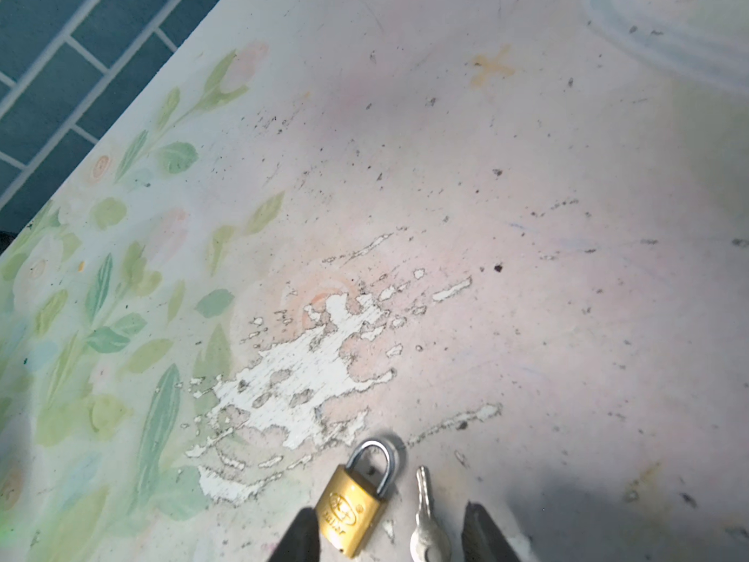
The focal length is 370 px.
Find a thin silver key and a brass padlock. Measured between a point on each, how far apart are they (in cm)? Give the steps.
Thin silver key: pixel (431, 544), depth ≈ 11.9 cm
Brass padlock: pixel (349, 506), depth ≈ 12.5 cm
Gap across the image ≈ 2.9 cm
Depth gap = 12.5 - 11.9 = 0.6 cm
Total distance = √(gap across the image² + depth gap²) = √(2.9² + 0.6²) = 3.0 cm
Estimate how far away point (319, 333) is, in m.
0.164
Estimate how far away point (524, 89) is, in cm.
16.1
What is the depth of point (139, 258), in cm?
24.6
